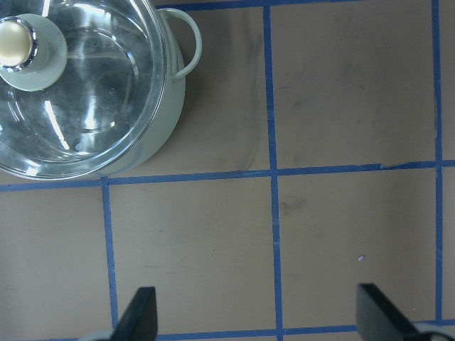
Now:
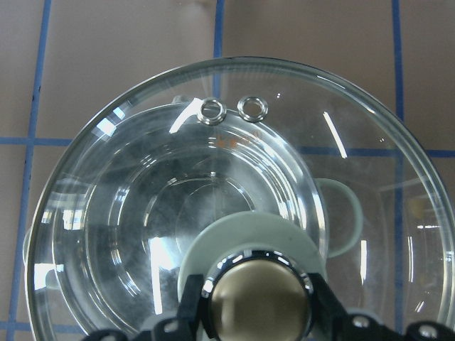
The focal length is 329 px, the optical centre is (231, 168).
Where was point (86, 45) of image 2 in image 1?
out of view
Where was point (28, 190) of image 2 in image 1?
out of view
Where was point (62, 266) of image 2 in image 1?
out of view
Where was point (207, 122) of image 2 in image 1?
out of view
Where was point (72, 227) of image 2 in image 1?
out of view
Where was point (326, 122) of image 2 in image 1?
out of view
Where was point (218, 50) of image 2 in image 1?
out of view
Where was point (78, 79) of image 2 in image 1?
out of view
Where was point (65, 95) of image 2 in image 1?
out of view
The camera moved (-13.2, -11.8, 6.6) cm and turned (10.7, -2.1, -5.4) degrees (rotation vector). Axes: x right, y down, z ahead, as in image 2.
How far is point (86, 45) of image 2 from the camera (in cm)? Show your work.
Match in image 1: out of view, so can't triangulate
Estimated depth ≈ 45.1 cm
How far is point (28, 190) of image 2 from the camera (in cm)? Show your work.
Match in image 1: out of view, so can't triangulate
Estimated depth ≈ 43.1 cm
